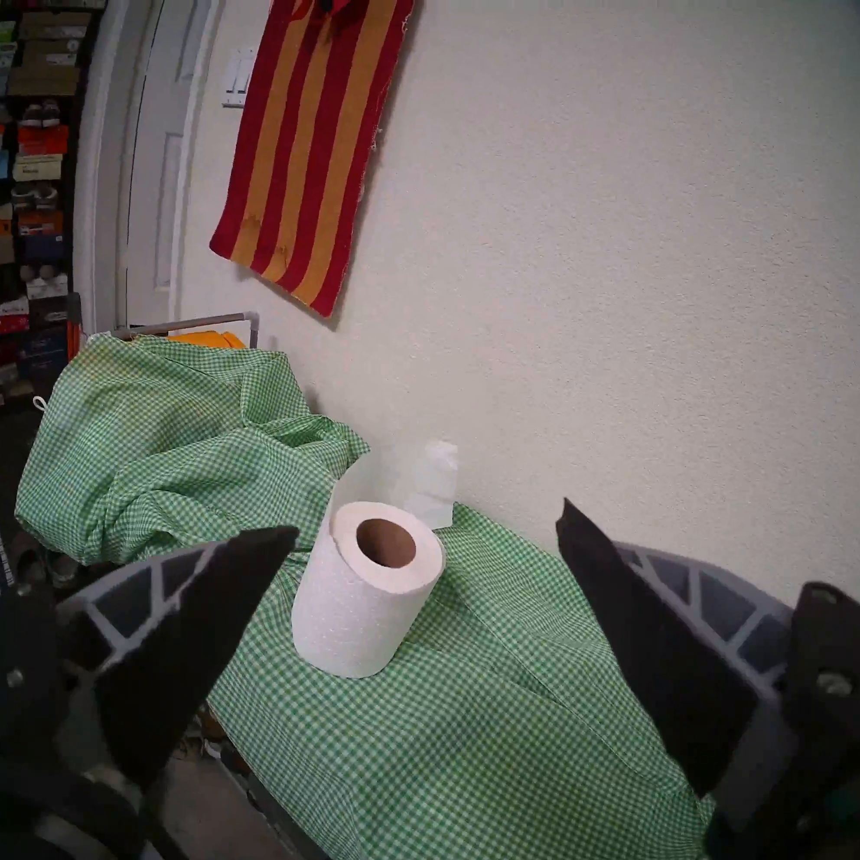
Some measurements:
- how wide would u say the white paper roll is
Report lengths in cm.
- approximately 8.4 cm
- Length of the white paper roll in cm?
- approximately 13.1 cm
